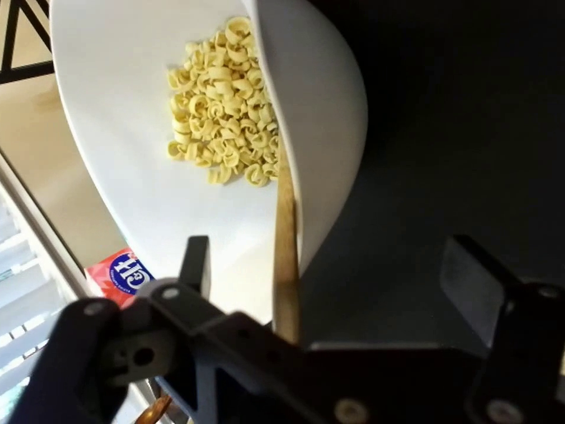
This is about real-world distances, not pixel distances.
The distance from point (160, 128) to point (311, 183) is 265mm.
The distance from point (562, 231) to point (229, 215) is 280mm.
The distance from point (157, 156) to point (47, 27) is 859mm.
From where the picture was taken, point (201, 129) is about 424mm away.
Of point (311, 183) and point (157, 156), the more remote from the camera is point (157, 156).
